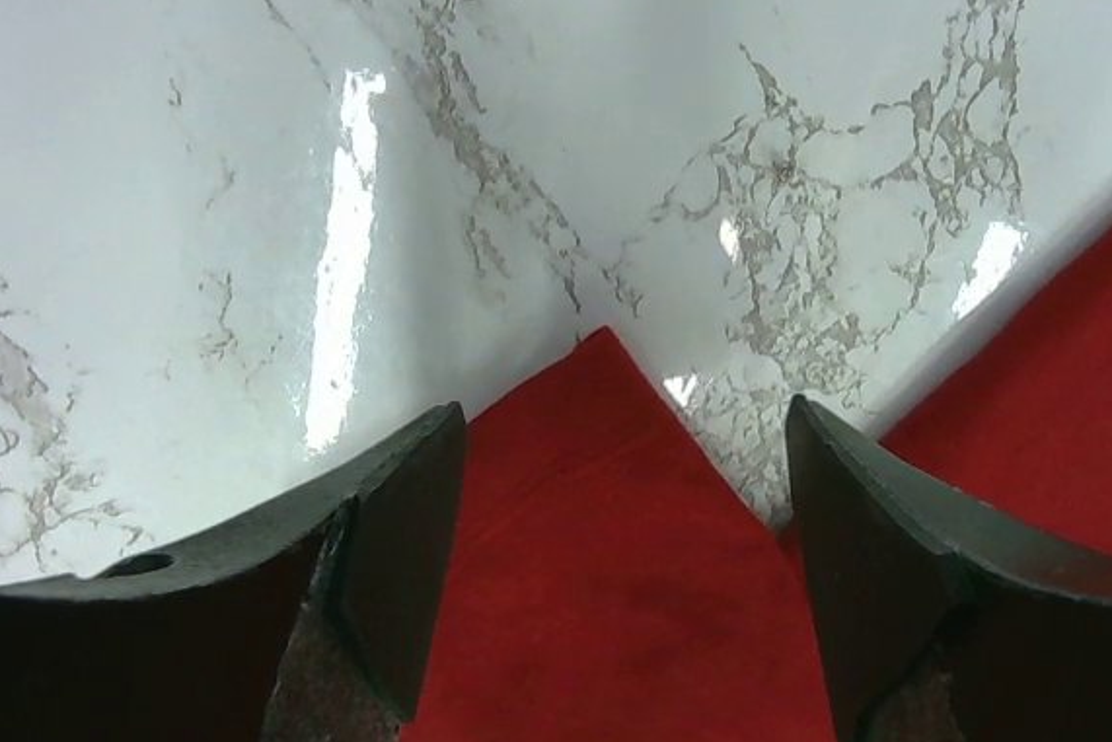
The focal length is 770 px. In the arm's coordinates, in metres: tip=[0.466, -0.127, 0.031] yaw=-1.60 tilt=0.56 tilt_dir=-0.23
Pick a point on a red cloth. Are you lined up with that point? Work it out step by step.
Red cloth: pixel (600, 575)
Where the gripper would land: (614, 392)
Error right in the image ≈ -0.004 m
Error up in the image ≈ -0.046 m
Image right, in the arm's axes = (cos(yaw), sin(yaw)) = (cos(-1.60), sin(-1.60)) = (-0.029, -1.000)
Image up, in the arm's axes = (-sin(yaw), cos(yaw)) = (1.000, -0.029)
Move = error right * image right + error up * image up = -0.004 * (-0.029, -1.000) + (-0.046) * (1.000, -0.029) = (-0.046, 0.005) m
Target = tip + move = (0.466, -0.127) + (-0.046, 0.005) = (0.420, -0.122) m
Length of the move = sqrt((-0.046)^2 + 0.005^2) = 0.046 m
Lined up (within 0.02 m)? 0.046 >= 0.02, so no
